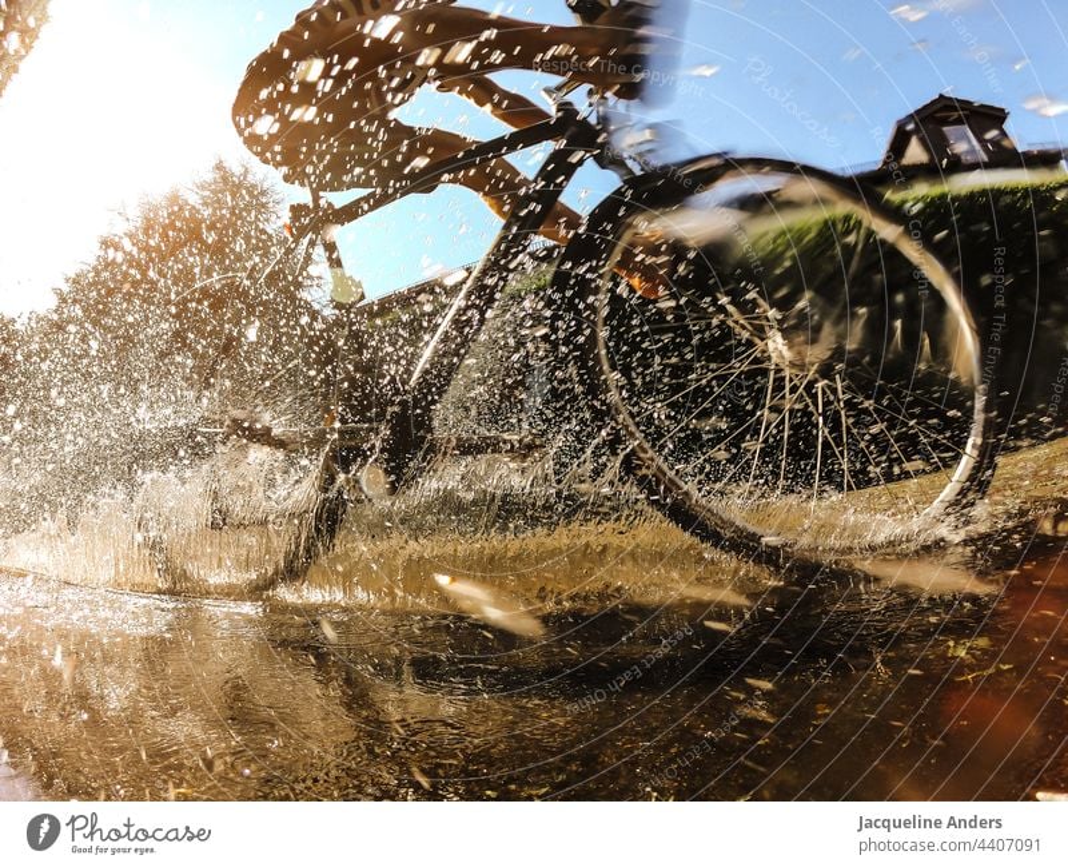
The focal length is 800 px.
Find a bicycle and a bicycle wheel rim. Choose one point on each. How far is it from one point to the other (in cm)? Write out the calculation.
Bicycle: at (705, 364), depth: about 134.1 cm
Bicycle wheel rim: at (780, 494), depth: about 130.0 cm
Offset across the image: about 24.3 cm
Depth offset = 134.1 - 130.0 = 4.1 cm
Distance = sqrt(offset across the image^2 + depth offset^2) = sqrt(24.3^2 + 4.1^2) = 24.6 cm
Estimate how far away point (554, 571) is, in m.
1.465
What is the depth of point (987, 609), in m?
1.174
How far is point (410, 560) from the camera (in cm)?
160.9
